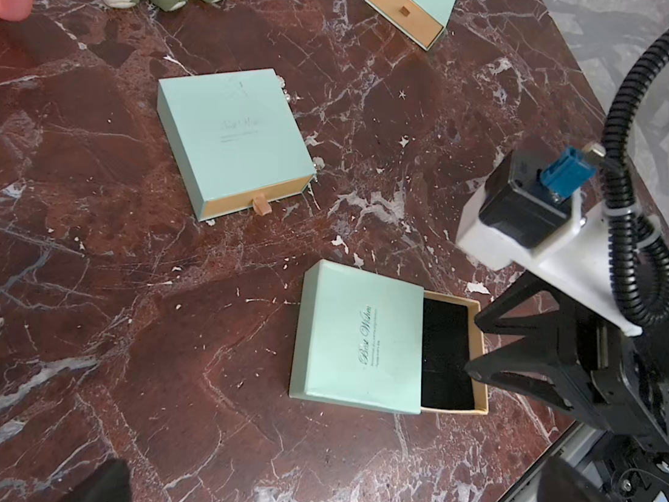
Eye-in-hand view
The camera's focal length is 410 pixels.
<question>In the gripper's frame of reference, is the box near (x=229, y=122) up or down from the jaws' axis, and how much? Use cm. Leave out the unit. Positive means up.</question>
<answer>2.9</answer>
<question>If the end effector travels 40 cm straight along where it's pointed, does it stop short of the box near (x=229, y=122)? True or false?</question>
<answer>False</answer>
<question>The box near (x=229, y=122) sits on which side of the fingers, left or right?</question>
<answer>left</answer>
